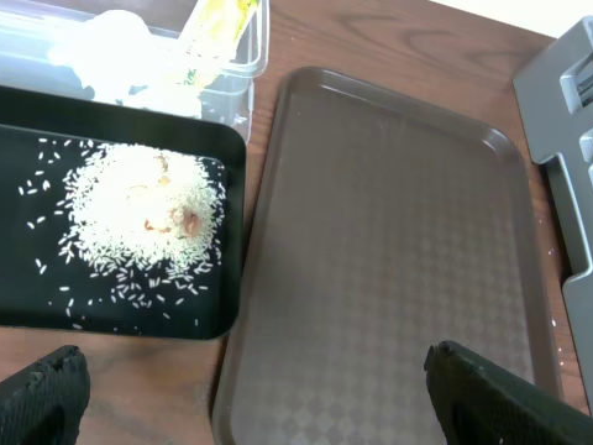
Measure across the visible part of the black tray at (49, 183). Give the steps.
Real size: about 18.2 cm
Endpoints: (40, 326), (56, 97)
Size in pixels = sqrt((56 - 40)^2 + (326 - 97)^2) = 230 px
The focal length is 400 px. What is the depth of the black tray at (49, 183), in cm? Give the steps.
Depth = focal length * real size / size in pixels = 400 * 18.2 / 230 = 31.7 cm
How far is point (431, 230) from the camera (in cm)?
40.7
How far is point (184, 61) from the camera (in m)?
0.31
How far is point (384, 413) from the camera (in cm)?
31.8
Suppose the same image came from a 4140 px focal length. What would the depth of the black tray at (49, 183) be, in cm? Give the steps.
Depth = focal length * real size / size in pixels = 4140 * 18.2 / 230 = 327.6 cm
